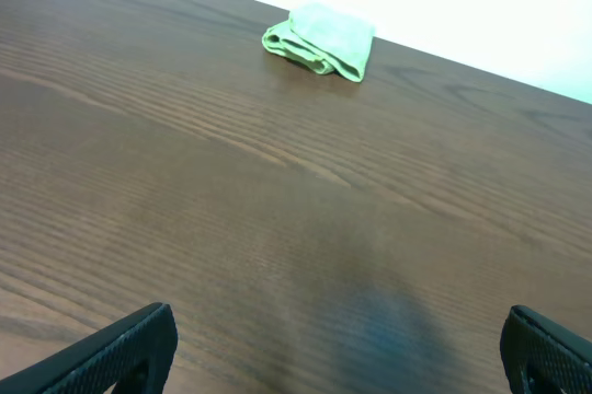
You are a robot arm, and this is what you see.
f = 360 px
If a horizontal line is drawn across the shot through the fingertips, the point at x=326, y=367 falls below it.
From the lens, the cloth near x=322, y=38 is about 17 in away.
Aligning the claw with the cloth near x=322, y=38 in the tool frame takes 1 in to the left and 2 in up.
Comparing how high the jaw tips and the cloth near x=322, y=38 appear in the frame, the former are lower.
